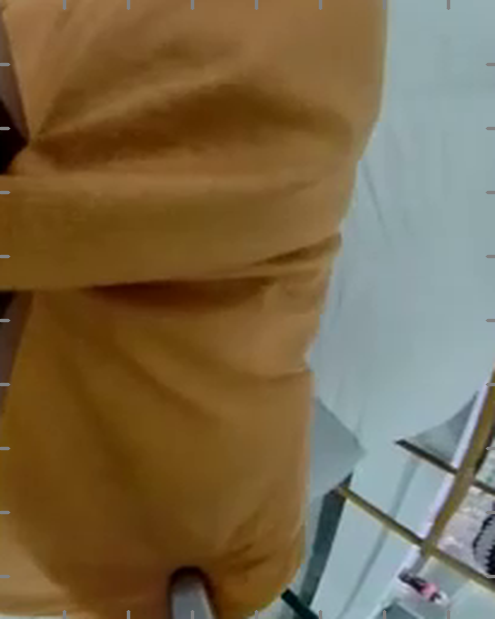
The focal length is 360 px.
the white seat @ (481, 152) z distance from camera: 31 cm
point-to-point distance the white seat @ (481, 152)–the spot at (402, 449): 100 cm
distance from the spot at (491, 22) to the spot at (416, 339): 34 cm
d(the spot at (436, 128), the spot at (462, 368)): 28 cm
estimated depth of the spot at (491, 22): 23 cm
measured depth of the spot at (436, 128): 31 cm
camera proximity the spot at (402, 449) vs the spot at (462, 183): The spot at (462, 183)
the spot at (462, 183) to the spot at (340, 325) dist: 20 cm
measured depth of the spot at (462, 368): 43 cm
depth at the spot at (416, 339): 42 cm
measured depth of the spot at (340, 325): 43 cm
